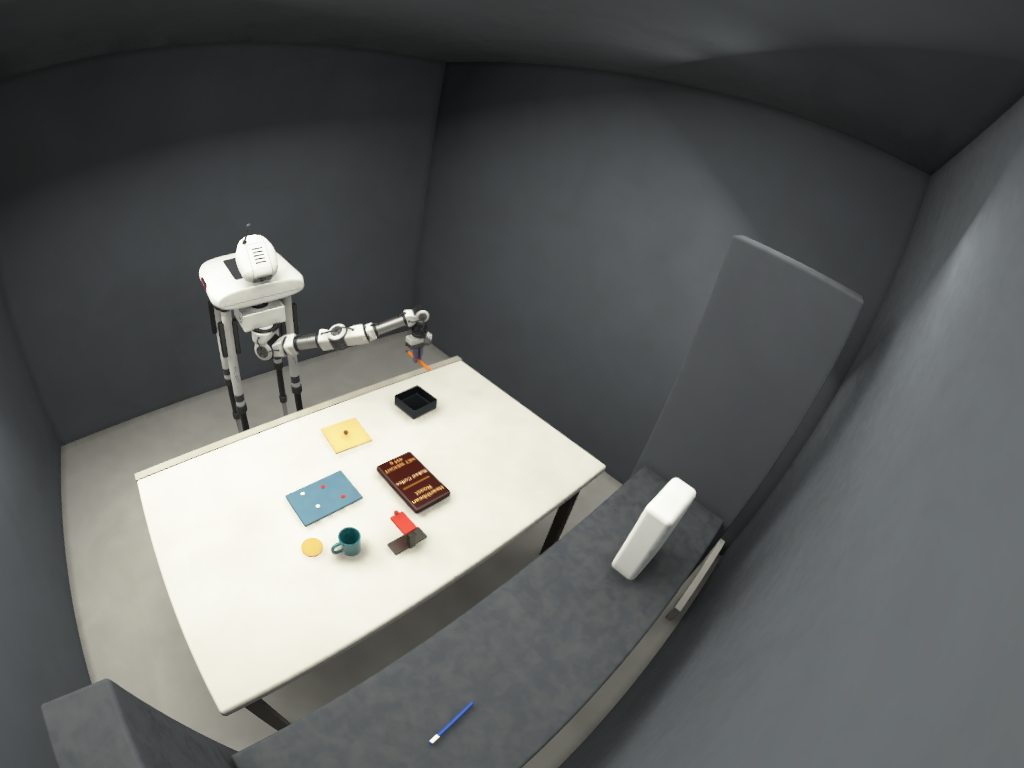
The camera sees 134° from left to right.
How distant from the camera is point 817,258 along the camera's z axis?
1580 mm

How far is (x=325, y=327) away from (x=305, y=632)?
269.7 cm

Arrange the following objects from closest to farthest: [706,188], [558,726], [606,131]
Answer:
[558,726] < [706,188] < [606,131]

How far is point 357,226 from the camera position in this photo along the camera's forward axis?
3.006 meters

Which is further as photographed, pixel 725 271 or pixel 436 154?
pixel 436 154

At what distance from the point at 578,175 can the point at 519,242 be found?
0.636 m

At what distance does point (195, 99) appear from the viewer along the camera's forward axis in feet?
5.461

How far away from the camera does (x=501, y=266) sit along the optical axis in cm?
296.3

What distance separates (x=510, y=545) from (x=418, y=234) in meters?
2.562

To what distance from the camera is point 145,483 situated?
1220 millimetres

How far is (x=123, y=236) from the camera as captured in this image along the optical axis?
175.4 centimetres

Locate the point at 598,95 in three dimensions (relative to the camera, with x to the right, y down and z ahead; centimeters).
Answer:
(48.1, -160.4, 204.0)

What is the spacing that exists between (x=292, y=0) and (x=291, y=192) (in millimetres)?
1630

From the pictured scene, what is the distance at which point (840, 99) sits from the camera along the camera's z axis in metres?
0.904

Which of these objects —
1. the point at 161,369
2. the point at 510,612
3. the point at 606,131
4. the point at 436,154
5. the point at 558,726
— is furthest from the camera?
the point at 436,154

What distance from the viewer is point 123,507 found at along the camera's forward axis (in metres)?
1.751

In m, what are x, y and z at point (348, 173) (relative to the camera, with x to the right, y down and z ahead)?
(-1.157, -1.490, 2.708)

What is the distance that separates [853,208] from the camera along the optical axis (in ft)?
4.540

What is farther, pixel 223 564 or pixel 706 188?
pixel 706 188

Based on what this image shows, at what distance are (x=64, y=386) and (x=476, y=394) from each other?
2746 mm

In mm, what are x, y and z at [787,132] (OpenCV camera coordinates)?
(1237, -1130, 1468)

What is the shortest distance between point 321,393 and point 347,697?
2510 millimetres

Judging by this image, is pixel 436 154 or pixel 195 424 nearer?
pixel 195 424
